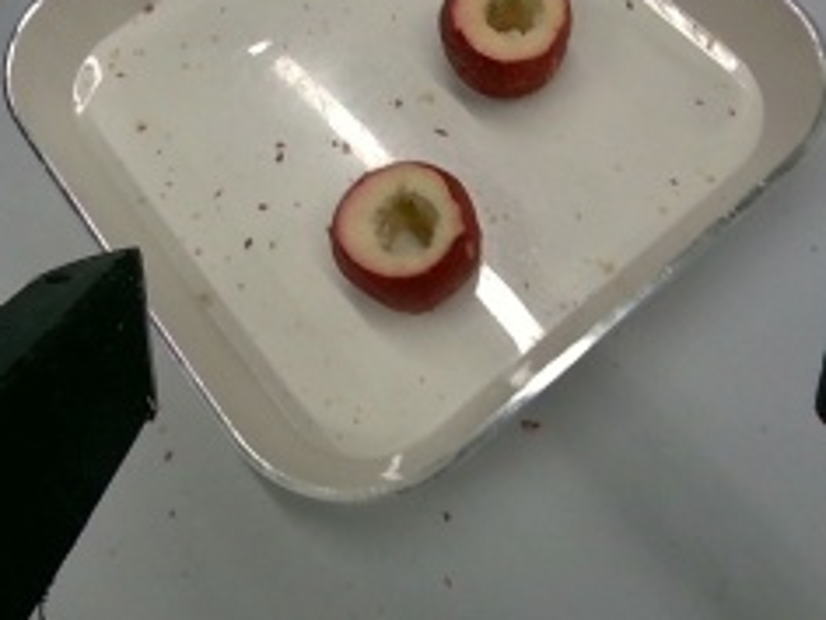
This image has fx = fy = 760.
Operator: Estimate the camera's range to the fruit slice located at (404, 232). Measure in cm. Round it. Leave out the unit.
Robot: 16
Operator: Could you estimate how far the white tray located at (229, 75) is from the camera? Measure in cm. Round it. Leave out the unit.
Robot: 19
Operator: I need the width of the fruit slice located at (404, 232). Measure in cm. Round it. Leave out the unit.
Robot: 3
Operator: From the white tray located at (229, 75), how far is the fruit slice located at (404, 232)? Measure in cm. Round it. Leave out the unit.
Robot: 7
